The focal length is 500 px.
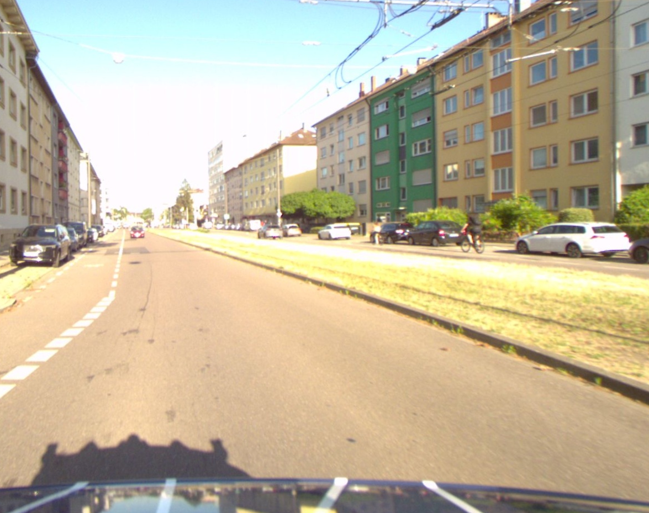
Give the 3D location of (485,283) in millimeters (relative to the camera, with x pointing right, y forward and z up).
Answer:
(2916, 11510, -505)

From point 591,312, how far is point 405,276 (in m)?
4.07

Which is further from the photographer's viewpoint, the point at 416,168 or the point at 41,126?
the point at 416,168

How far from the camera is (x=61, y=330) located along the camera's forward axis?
7.49m

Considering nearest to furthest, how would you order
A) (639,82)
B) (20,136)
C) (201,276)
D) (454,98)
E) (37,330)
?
(37,330) → (201,276) → (20,136) → (639,82) → (454,98)

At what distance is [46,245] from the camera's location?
56.7ft

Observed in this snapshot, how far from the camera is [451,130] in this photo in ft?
157

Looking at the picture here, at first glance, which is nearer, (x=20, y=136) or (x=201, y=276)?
(x=201, y=276)

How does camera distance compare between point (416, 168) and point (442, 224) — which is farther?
point (416, 168)

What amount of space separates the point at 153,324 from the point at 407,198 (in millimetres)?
49039

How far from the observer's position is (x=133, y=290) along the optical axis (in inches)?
485

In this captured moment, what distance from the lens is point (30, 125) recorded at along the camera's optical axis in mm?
32439

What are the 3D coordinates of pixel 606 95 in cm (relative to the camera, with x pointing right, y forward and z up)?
(1520, 3492, 948)

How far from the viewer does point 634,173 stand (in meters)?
33.8

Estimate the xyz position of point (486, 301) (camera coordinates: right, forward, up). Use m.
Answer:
(2.38, 9.37, -0.69)

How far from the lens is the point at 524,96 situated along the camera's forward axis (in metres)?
40.3

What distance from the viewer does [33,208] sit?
33.3m

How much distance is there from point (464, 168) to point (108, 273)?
119 feet

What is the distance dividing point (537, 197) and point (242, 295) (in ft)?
100

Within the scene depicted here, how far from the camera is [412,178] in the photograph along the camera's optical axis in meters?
53.6

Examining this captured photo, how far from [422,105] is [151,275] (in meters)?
41.1

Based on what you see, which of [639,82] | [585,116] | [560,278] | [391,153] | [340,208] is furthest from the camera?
[340,208]

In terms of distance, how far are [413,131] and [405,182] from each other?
219 inches
